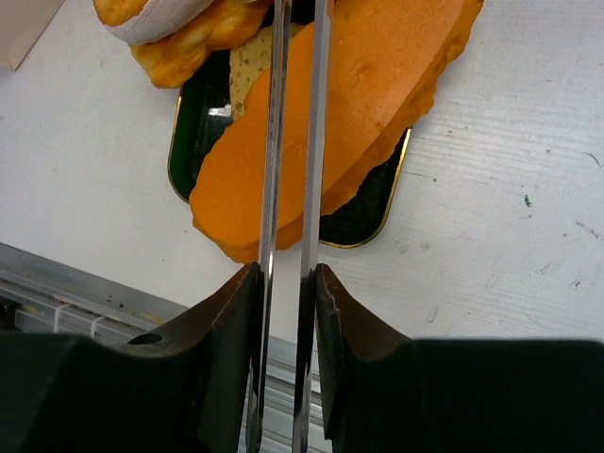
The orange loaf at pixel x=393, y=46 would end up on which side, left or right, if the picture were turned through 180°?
Left
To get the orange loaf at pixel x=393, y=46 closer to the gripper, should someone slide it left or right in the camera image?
Left
